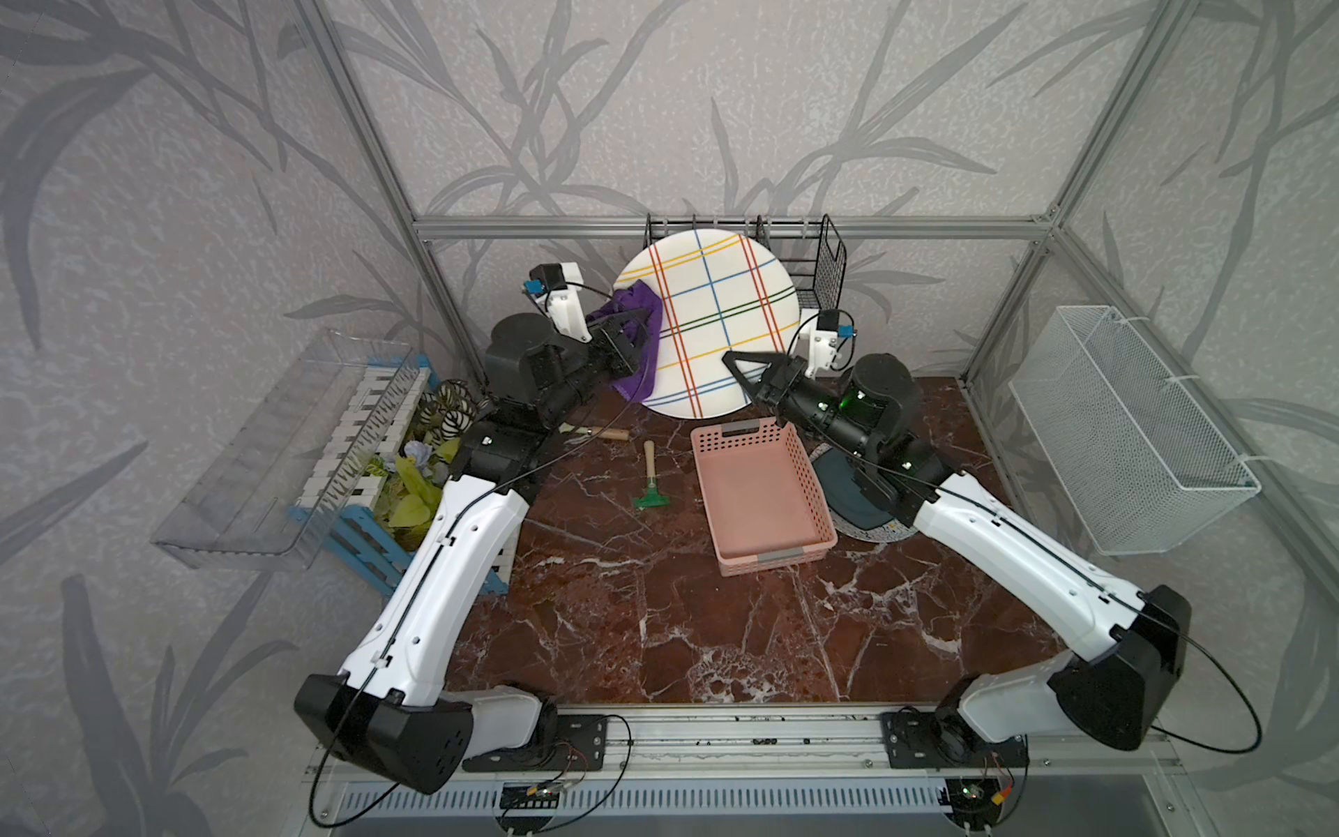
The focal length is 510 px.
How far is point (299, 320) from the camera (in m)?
0.723
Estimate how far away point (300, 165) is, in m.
0.724
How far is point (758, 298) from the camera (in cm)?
64.9
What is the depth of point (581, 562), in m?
0.939
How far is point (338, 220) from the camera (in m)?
0.798
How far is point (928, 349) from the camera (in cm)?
122.4
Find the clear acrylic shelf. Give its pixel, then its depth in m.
(289, 462), 0.709 m
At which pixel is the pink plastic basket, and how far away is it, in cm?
(762, 494), 100.2 cm
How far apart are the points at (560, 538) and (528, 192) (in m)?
0.640
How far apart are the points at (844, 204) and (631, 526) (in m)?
0.727
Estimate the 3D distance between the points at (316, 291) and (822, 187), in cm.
83.5
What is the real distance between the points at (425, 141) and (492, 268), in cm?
24.6
